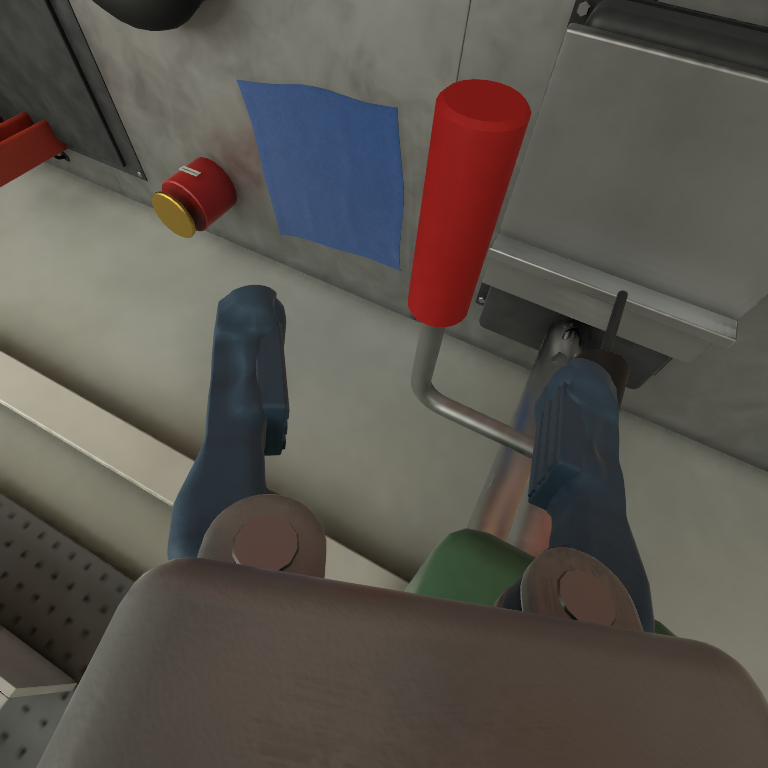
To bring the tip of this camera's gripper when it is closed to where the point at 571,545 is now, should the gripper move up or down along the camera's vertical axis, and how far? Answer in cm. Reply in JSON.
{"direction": "down", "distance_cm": 3.8}

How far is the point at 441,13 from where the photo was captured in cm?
42.0

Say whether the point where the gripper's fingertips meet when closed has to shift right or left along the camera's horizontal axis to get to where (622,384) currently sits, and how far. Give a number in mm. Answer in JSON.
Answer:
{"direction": "right", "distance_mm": 155}

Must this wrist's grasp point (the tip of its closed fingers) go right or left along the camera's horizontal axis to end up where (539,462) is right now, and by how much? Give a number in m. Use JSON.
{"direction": "right", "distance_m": 0.027}

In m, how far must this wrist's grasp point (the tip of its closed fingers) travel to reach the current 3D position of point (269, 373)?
0.05

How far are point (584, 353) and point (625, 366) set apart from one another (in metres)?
0.03

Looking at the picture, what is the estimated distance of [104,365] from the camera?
69.6 cm

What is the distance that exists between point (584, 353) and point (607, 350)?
1.5cm

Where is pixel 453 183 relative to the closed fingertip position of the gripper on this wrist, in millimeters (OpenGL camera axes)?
(15, 62, -32)

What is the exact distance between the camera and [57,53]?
68.5 cm

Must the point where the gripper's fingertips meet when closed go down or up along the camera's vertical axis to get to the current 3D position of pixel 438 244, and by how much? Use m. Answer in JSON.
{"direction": "up", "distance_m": 0.048}

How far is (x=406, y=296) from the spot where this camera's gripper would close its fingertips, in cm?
64.0

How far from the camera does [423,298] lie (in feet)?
0.68

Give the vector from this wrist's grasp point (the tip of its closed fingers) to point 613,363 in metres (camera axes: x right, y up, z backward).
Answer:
(0.150, 0.006, -0.182)

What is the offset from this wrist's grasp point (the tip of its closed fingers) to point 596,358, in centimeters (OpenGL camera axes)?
(14.0, 1.0, -18.6)

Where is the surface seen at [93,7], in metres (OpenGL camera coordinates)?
(-0.401, 0.520, -0.603)

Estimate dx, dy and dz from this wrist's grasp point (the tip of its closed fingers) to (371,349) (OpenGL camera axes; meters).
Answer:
(-0.031, 0.050, -0.618)

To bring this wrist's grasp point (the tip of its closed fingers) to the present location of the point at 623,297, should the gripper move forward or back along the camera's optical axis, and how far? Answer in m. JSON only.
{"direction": "forward", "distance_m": 0.238}

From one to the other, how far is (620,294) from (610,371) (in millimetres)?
100

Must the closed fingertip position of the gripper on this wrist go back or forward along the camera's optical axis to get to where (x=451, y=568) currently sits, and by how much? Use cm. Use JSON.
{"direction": "forward", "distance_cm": 6.9}
